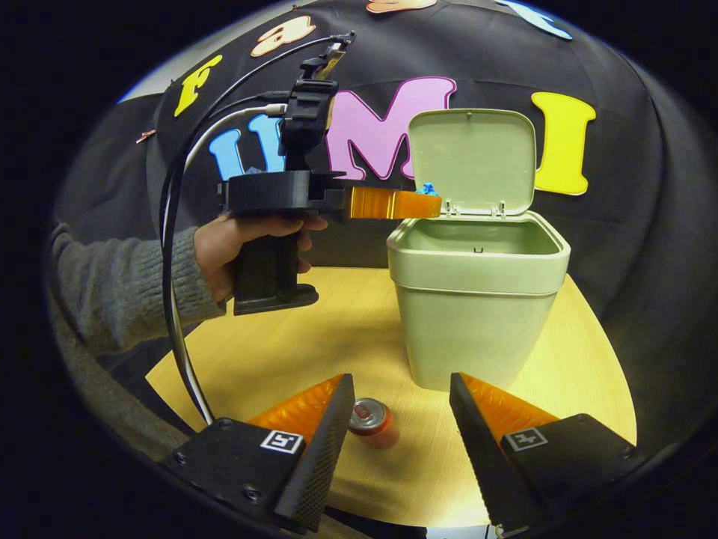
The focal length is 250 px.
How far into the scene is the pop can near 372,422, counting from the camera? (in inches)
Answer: roughly 8 inches
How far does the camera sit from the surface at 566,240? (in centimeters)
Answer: roughly 45 centimeters
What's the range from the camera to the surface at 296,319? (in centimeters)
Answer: roughly 60 centimeters
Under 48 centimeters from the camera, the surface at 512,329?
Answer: yes
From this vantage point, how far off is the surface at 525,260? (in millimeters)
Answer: roughly 166 millimeters
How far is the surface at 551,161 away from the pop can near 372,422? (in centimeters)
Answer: roughly 62 centimeters
